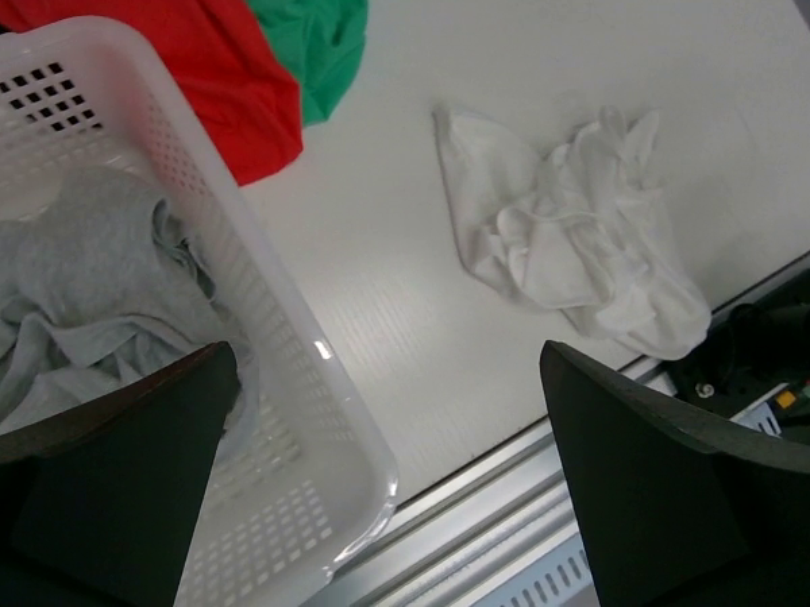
Q: relative to the cloth at (564, 232), is the white basket at (57, 95) down or up in the photo
A: Up
Q: Does the white basket at (57, 95) appear to the left of the jaws? Answer yes or no.
A: Yes
Q: Does the cloth at (564, 232) appear to the right of the jaws? Answer yes or no.
A: Yes
Q: Should the grey garment at (81, 297) go left or right, in this view, to end up in line with the gripper?
A: Right
Q: is the grey garment at (81, 297) down or up from the white basket at (57, 95) in the photo? one word answer
A: Down
Q: If the gripper moves 31 centimeters forward, will its fingertips overshoot the white basket at (57, 95)? Answer yes or no.
A: Yes
